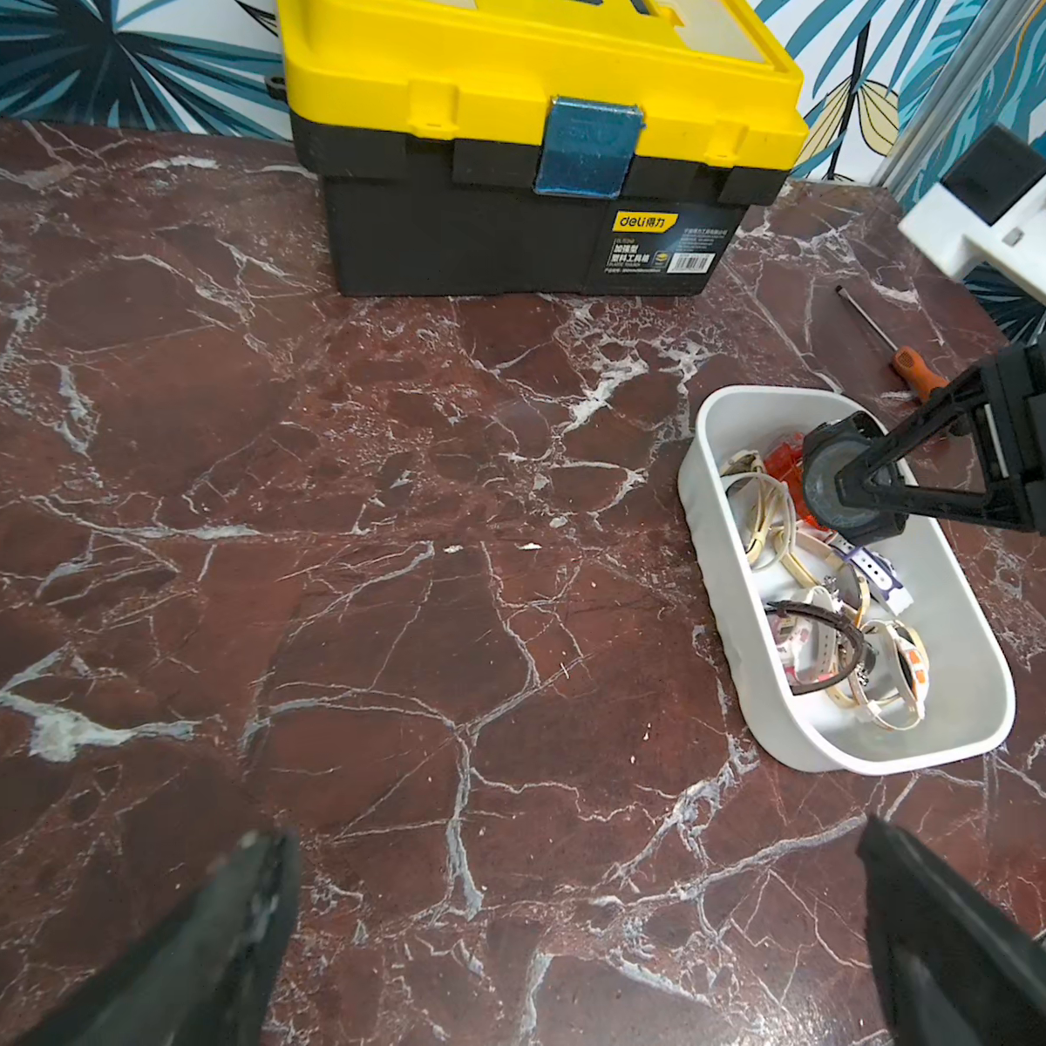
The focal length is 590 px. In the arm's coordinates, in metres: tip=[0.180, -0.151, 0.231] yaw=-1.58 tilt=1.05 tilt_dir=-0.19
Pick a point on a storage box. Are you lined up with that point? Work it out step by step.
Storage box: at (530, 143)
Where the gripper would land, going straight down: (439, 890)
Offset right in the picture ≈ -0.001 m
Offset up in the picture ≈ 0.377 m
Picture right, in the arm's axes = (cos(yaw), sin(yaw)) = (cos(-1.58), sin(-1.58)) = (-0.009, -1.000)
Picture up, in the arm's axes = (-sin(yaw), cos(yaw)) = (1.000, -0.009)
Move = offset right × picture right + offset up × picture up = -0.001 × (-0.009, -1.000) + 0.377 × (1.000, -0.009) = (0.377, -0.002) m
New position = tip + move = (0.180, -0.151) + (0.377, -0.002) = (0.557, -0.153) m
Distance to move = √(0.377² + (-0.002)²) = 0.377 m
Lined up (within 0.02 m)? 0.377 ≥ 0.02, so no
